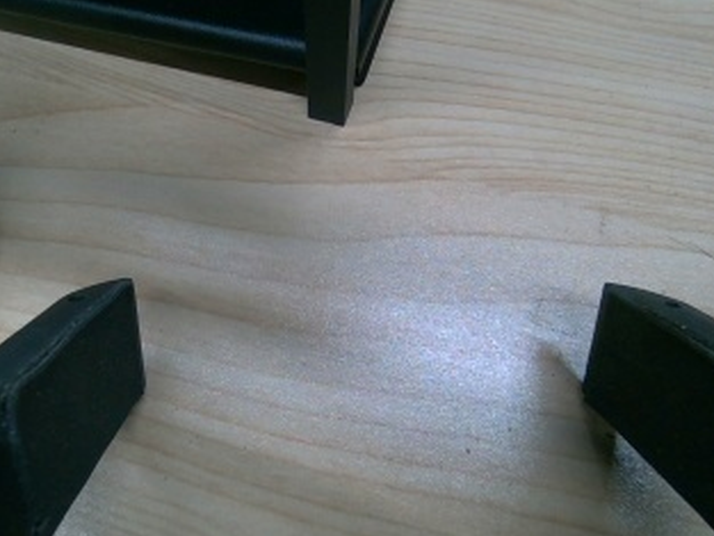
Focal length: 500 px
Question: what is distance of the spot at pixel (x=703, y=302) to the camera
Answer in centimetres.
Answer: approximately 15.4 centimetres

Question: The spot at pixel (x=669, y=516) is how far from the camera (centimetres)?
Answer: approximately 12.9 centimetres

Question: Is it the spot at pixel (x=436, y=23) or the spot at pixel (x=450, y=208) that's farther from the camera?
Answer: the spot at pixel (x=436, y=23)

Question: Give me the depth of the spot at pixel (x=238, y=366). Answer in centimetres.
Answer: approximately 14.0 centimetres

